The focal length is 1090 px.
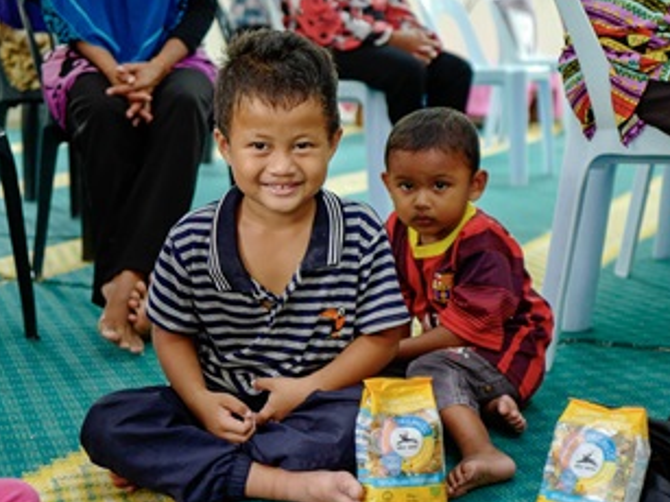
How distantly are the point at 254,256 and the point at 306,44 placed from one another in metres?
0.30

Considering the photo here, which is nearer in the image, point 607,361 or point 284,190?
point 284,190

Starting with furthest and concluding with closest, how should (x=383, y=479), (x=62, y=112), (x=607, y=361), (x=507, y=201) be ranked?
1. (x=507, y=201)
2. (x=62, y=112)
3. (x=607, y=361)
4. (x=383, y=479)

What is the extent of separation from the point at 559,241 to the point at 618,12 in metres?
0.42

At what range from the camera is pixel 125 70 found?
2380 millimetres

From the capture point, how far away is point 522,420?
168cm

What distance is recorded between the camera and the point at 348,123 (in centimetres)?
717

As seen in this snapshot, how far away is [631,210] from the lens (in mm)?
2854

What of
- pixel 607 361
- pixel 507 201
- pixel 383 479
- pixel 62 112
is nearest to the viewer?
pixel 383 479

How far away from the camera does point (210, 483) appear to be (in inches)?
55.8

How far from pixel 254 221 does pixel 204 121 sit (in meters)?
0.94

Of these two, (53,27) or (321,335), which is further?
(53,27)

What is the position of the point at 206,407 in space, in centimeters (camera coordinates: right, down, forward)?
(-17, 21, 147)

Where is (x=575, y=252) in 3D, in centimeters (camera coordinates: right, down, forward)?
(48, 0, 223)

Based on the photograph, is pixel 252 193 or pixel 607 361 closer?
pixel 252 193

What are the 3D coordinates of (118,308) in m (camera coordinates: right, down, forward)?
(-0.44, 0.12, 2.19)

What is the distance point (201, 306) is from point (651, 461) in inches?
23.9

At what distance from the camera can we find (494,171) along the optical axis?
188 inches

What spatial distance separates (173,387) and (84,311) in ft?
3.24

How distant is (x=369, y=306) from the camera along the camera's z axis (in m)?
1.52

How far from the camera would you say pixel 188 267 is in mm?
1495

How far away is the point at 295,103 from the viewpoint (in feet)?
4.63

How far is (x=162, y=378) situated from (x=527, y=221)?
1.91 m
